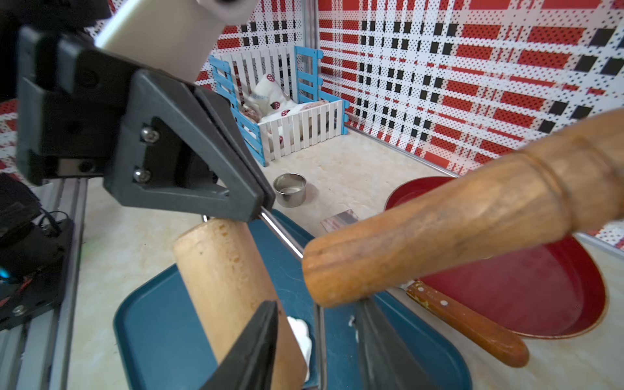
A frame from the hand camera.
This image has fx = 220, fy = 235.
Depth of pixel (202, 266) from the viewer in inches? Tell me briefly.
Maybe 4.1 inches.
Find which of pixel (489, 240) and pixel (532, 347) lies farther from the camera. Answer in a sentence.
I'd go with pixel (532, 347).
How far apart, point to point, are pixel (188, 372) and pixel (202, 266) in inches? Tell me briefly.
Best guess: 9.1 inches.
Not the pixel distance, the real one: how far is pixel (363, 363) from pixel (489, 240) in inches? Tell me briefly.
Looks like 2.4 inches.
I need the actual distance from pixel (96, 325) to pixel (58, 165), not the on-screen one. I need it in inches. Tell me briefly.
Close to 12.2 inches.
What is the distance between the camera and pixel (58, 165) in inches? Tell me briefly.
Maybe 4.1 inches.
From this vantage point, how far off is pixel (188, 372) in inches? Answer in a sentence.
It's about 9.8 inches away.
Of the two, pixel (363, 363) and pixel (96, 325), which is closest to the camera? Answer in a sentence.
Pixel (363, 363) sits closer.
